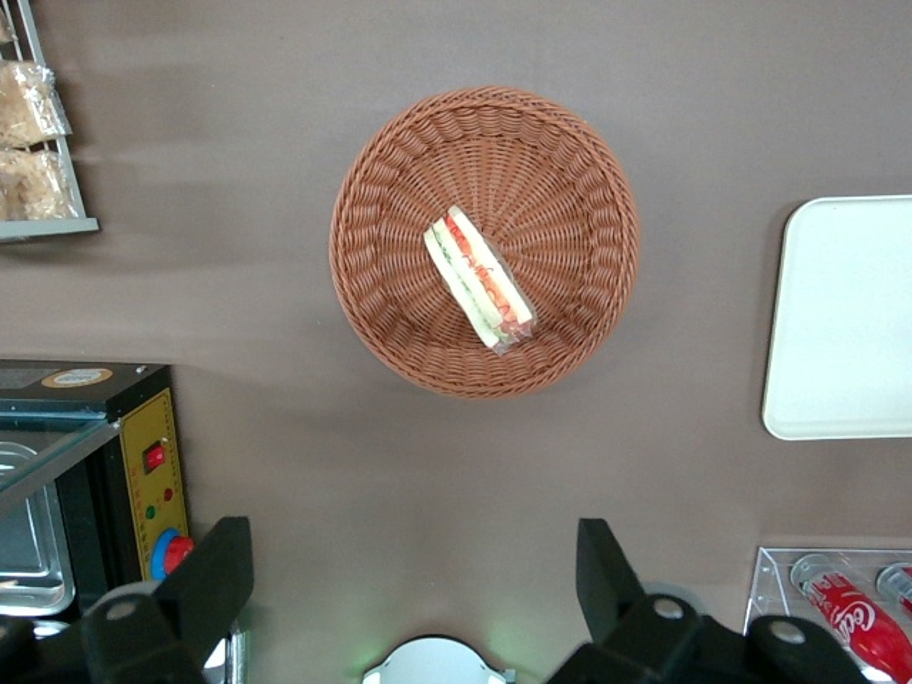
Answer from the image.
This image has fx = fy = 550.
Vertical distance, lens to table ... 58.6 centimeters
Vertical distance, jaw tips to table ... 44.4 centimeters
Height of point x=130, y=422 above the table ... 9.3 centimeters
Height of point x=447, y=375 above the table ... 4.4 centimeters
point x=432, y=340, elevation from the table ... 1.5 centimeters
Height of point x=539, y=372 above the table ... 5.2 centimeters
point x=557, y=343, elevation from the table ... 3.6 centimeters
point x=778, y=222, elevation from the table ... 0.0 centimeters
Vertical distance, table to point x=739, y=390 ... 0.0 centimeters
